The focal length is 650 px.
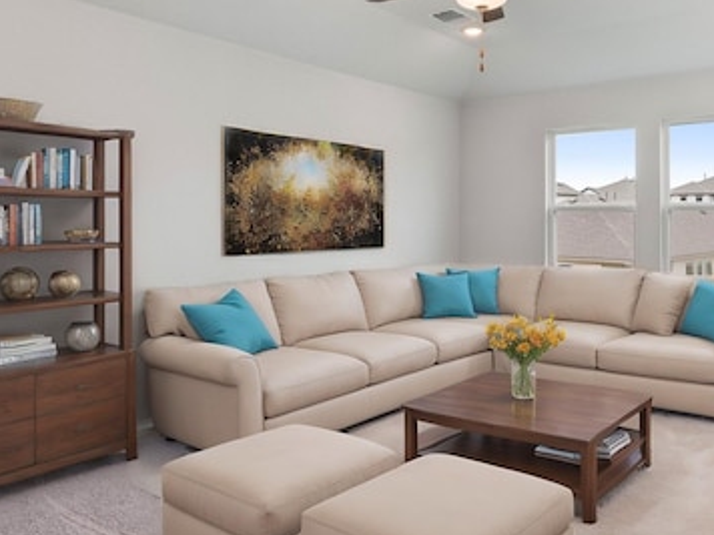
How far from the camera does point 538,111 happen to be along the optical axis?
238 inches

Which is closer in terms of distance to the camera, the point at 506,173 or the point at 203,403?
the point at 203,403

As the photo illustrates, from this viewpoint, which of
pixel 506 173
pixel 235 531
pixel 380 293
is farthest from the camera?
pixel 506 173

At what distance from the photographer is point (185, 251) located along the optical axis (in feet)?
15.0

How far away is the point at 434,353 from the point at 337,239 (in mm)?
1370

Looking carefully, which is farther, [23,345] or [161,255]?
[161,255]

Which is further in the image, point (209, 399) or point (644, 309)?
point (644, 309)

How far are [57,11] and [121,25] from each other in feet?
1.19

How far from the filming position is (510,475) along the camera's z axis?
2.24 m

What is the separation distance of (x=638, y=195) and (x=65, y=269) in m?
4.38

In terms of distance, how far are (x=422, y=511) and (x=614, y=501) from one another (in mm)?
1395

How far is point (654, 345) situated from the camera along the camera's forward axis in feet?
13.9

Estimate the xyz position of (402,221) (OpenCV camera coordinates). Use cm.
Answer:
(44, -43, 607)

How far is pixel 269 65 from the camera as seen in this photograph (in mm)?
4913

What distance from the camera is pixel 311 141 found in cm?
520

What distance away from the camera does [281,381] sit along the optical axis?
12.1 feet

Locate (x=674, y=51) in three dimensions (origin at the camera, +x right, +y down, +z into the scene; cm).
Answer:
(247, -169, 469)

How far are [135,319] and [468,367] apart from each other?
2299 mm

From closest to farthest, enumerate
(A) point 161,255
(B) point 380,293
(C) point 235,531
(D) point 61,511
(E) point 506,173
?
(C) point 235,531
(D) point 61,511
(A) point 161,255
(B) point 380,293
(E) point 506,173

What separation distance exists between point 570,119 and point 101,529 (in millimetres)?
4819

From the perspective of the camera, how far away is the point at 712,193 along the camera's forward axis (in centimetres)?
503

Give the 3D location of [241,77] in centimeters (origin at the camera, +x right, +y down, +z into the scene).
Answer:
(-79, -135, 475)

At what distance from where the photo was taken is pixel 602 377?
4.37 meters
